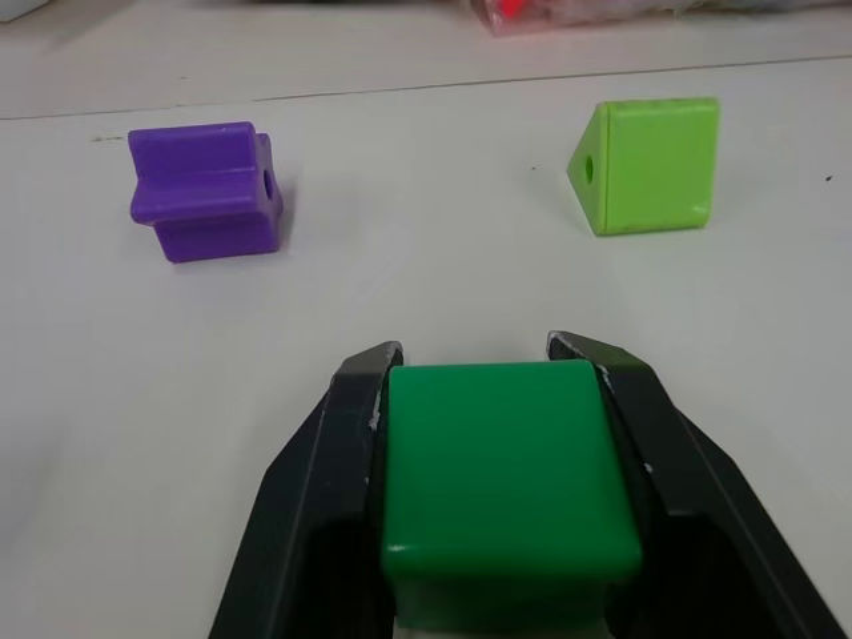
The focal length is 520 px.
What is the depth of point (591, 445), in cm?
6.5
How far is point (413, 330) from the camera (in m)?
0.124
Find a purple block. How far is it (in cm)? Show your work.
Position in the image: (208, 196)
Endpoints: (133, 197), (277, 187)
Span in pixels = sqrt((277 - 133)^2 + (197 - 187)^2) = 144 px
True span ≈ 3.7 cm
Depth = focal length * true span / span in pixels = 520 * 3.7 / 144 = 13.4 cm
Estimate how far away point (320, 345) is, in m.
0.122
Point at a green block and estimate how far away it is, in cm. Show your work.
Position in the image: (510, 529)
Endpoints: (387, 500), (625, 493)
Span in pixels = sqrt((625 - 387)^2 + (500 - 493)^2) = 238 px
True span ≈ 2.8 cm
Depth = focal length * true span / span in pixels = 520 * 2.8 / 238 = 6.1 cm
